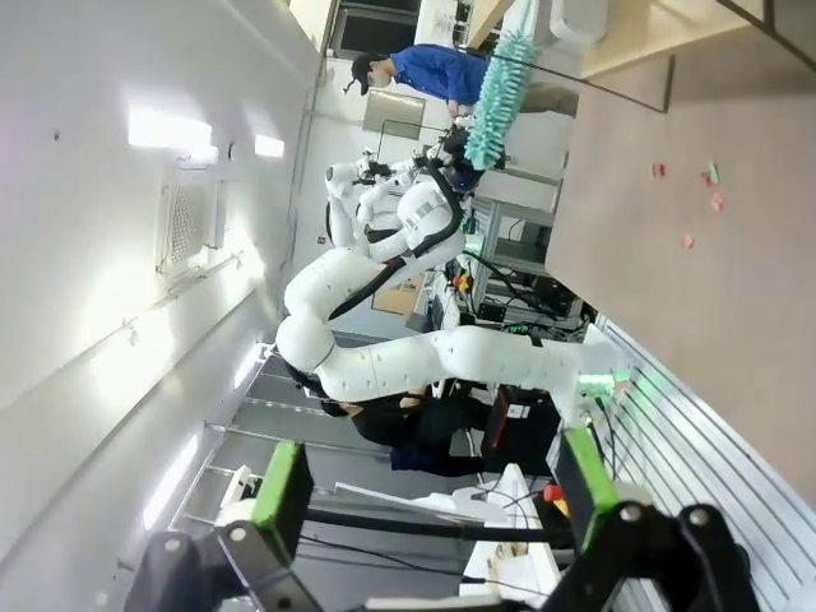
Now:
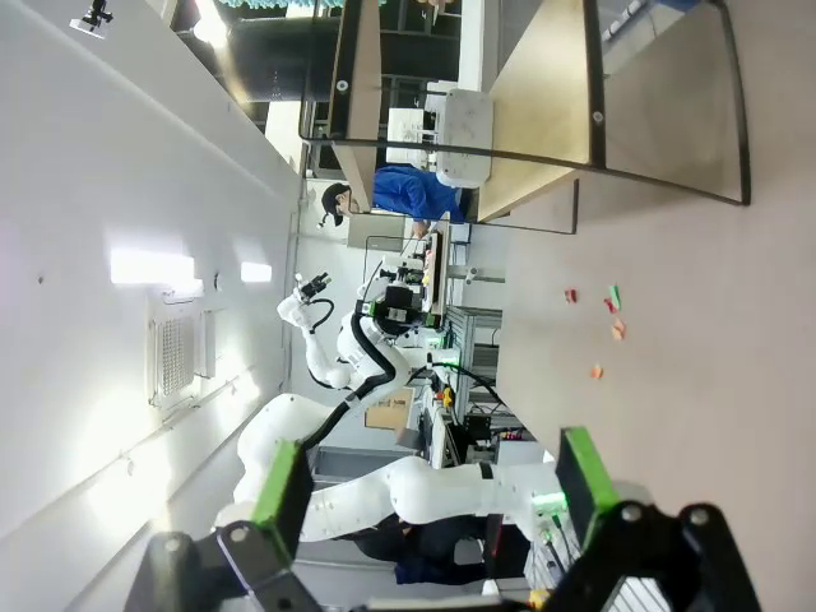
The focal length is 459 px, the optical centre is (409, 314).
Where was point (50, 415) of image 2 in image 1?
[56, 280]
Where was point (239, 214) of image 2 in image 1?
[258, 86]
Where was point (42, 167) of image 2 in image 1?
[67, 23]
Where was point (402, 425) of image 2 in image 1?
[410, 309]
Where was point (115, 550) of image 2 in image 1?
[117, 420]
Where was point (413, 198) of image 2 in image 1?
[451, 76]
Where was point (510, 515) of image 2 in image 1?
[552, 392]
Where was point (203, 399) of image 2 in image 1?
[209, 270]
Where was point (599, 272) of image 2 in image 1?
[695, 149]
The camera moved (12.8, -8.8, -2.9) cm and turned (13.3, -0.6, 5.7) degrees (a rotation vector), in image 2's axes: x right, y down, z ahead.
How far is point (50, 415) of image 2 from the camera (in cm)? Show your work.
Same point in image 1: (56, 280)
Lens distortion: too large to triangulate
Depth ≈ 160.8 cm
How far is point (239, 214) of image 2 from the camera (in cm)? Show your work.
Same point in image 1: (258, 86)
Lens distortion: too large to triangulate
Depth ≈ 399.2 cm
